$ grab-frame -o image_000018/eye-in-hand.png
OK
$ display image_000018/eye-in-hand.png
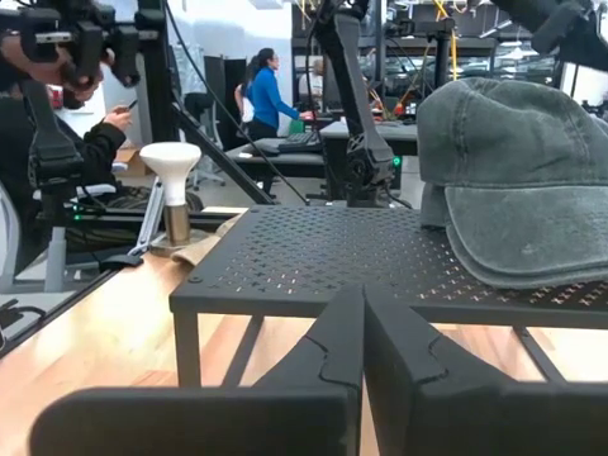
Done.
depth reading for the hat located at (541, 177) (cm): 27
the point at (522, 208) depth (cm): 26
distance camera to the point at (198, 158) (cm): 66
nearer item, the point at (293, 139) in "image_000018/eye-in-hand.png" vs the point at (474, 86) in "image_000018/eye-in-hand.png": point at (474, 86) in "image_000018/eye-in-hand.png"
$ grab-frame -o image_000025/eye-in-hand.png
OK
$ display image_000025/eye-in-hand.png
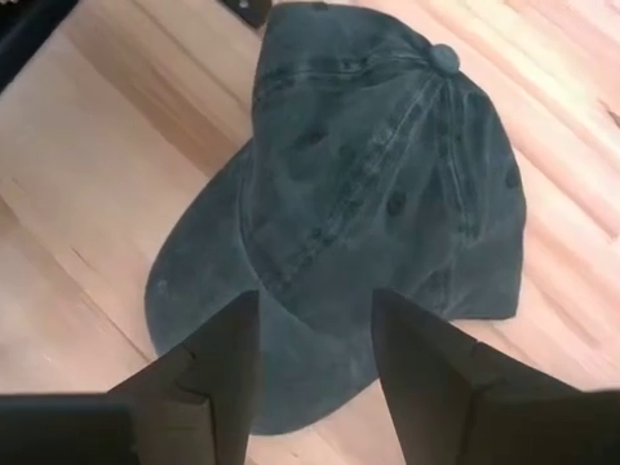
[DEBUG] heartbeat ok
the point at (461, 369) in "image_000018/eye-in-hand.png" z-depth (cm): 6
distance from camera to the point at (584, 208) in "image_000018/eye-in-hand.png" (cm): 24
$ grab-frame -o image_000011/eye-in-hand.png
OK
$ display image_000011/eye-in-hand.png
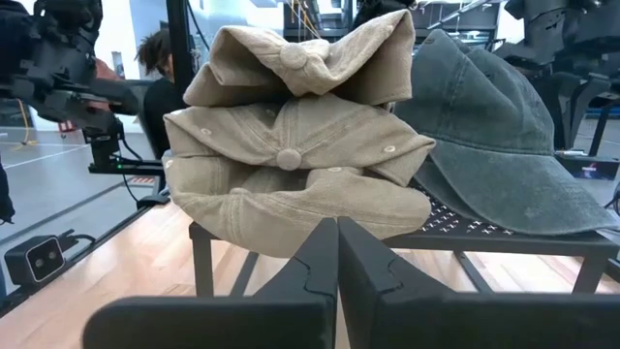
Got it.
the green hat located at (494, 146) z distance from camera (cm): 28
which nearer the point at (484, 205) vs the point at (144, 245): point at (484, 205)
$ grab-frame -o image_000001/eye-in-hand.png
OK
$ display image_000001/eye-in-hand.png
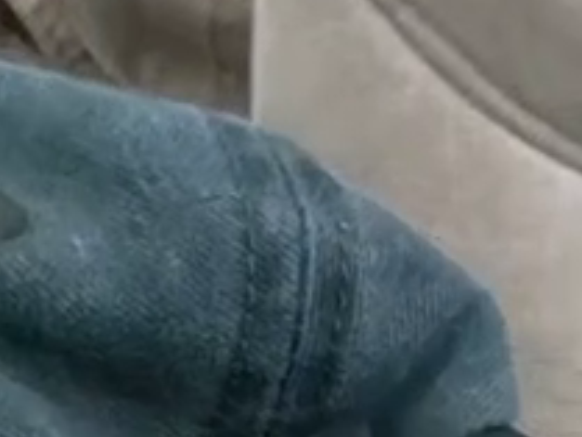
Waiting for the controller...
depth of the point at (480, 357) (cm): 12
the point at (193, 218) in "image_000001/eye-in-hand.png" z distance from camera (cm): 12
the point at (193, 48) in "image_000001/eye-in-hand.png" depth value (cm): 18
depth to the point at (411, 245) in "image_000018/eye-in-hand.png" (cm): 33
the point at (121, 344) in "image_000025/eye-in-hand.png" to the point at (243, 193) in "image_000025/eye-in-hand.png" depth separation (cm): 4
